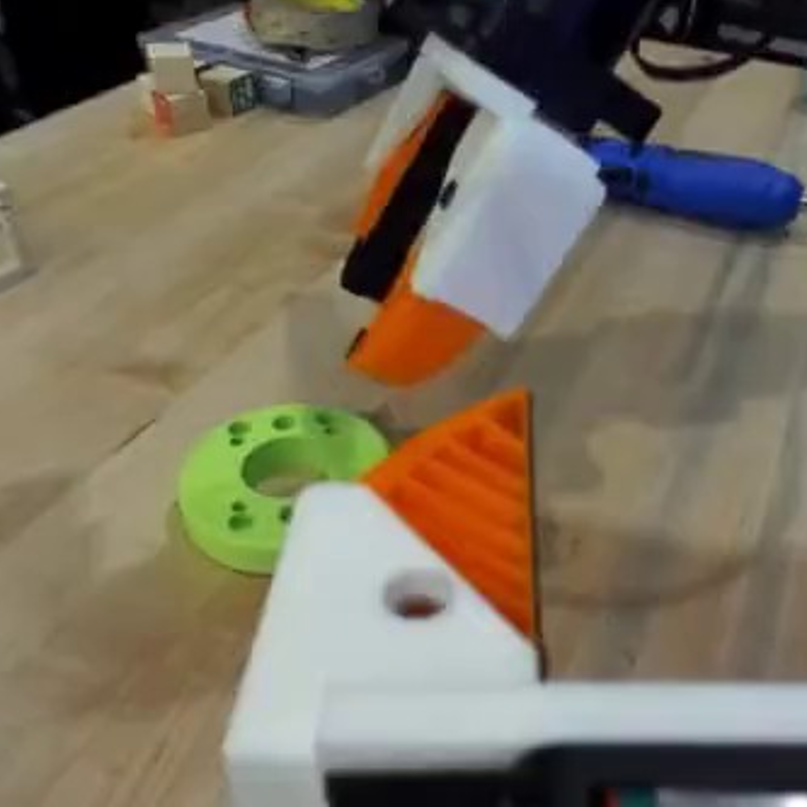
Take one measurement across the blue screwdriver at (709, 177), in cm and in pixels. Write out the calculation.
True size ≈ 4.5 cm
Endpoints: (702, 220), (713, 154)
Size in the image = √((713 − 702)² + (220 − 154)²) = 67 px
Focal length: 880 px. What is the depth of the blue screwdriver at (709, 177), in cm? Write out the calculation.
Distance from the camera = focal length × true size / size in the image = 880 × 4.5 / 67 = 59.1 cm
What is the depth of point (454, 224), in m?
0.258
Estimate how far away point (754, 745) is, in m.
0.099
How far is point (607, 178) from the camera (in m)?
0.613
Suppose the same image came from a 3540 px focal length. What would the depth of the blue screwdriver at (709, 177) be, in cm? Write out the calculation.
Distance from the camera = focal length × true size / size in the image = 3540 × 4.5 / 67 = 237.8 cm
